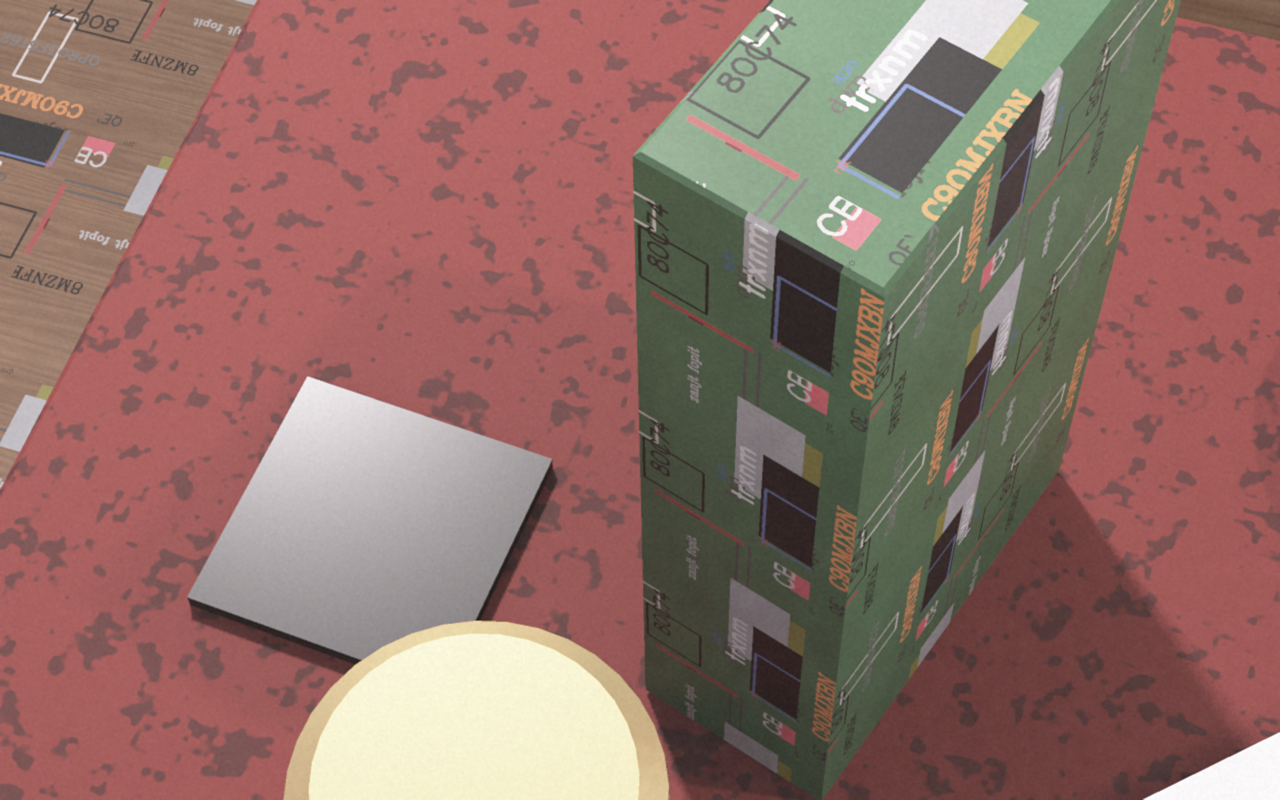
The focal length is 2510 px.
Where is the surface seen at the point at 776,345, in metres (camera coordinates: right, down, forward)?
(0.020, -0.008, 0.362)

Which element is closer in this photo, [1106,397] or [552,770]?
[552,770]

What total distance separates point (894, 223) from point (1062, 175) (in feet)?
0.186

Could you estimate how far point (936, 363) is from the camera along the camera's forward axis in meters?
0.379

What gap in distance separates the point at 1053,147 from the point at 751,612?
107 mm

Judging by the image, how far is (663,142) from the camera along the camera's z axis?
348 millimetres

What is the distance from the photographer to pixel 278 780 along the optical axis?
0.486 metres

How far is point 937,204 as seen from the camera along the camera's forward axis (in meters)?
0.342

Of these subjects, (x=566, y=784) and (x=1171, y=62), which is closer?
(x=566, y=784)

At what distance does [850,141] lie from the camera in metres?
0.348

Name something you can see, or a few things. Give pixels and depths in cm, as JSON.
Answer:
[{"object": "tile", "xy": [369, 526], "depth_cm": 51.2}]

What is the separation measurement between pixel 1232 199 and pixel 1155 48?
0.168 m

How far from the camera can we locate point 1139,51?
38.8 cm

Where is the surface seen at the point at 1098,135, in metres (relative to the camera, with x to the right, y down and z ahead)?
(0.072, -0.042, 0.394)

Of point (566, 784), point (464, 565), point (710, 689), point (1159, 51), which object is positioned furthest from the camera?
point (464, 565)

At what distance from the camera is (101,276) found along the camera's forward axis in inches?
61.63

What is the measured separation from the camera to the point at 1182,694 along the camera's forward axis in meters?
0.494

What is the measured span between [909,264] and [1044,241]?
0.069 metres
